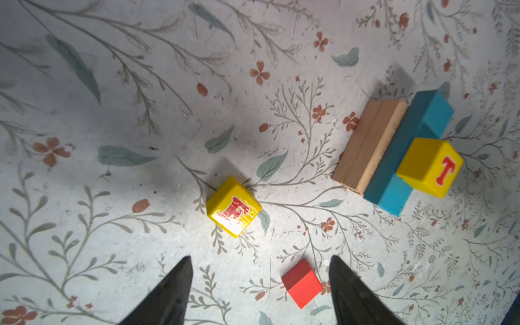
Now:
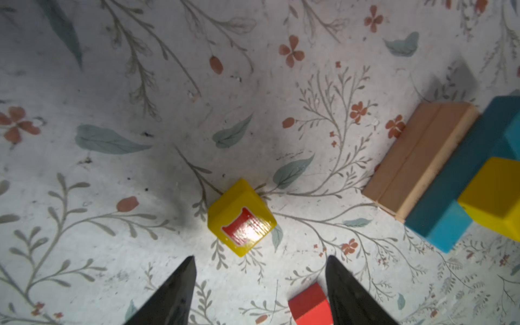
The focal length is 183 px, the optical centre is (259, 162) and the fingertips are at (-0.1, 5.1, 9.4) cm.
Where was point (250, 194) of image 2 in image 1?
[239, 187]
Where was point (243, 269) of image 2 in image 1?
[239, 252]
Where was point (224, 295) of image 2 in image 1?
[226, 277]
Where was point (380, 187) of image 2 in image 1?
[344, 171]
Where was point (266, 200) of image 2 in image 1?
[253, 191]
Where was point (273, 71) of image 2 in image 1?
[247, 89]
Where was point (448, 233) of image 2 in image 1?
[395, 199]
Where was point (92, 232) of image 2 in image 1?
[113, 231]
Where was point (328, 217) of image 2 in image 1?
[306, 201]
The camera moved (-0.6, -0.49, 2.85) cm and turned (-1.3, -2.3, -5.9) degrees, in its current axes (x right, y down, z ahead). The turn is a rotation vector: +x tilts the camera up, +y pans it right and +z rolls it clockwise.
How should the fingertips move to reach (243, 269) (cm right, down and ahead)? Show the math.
Same point in image 1: (239, 252)
Lens distortion: small
Without the rotation = (239, 252) rotated by (1.3, 2.3, 5.9) degrees = (238, 244)
Disparity in y = 244 - 269 = -25 px
Pixels from centre = 244 - 162 = 82 px
Depth = (focal length · move down - pixels from centre · move ahead) / disparity = (183 · (-0.49) - 82 · 2.85) / (-25) = (-89.67 - 233.7) / (-25) = -323.37 / (-25) = 12.9 cm
Right of the camera ≈ -1.2 cm
Down from the camera ≈ 7.0 cm
Offset = (right, down, depth) - fingertips = (-1.2, 7.0, 12.9) - (-0.1, 5.1, 9.4) = (-1.1, 1.9, 3.5) cm
Between the fingers? no
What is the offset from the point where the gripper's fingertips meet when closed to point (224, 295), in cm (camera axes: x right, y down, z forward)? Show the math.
Same point in image 1: (226, 277)
Lens distortion: small
Without the rotation = (226, 277) rotated by (1.3, 2.3, 5.9) degrees = (223, 267)
Disparity in y = 267 - 295 = -28 px
Pixels from centre = 267 - 162 = 105 px
Depth = (focal length · move down - pixels from centre · move ahead) / disparity = (183 · (-0.49) - 105 · 2.85) / (-28) = (-89.67 - 299.25) / (-28) = -388.92 / (-28) = 13.9 cm
Right of the camera ≈ -2.7 cm
Down from the camera ≈ 9.5 cm
Offset = (right, down, depth) - fingertips = (-2.7, 9.5, 13.9) - (-0.1, 5.1, 9.4) = (-2.6, 4.4, 4.5) cm
Between the fingers? no
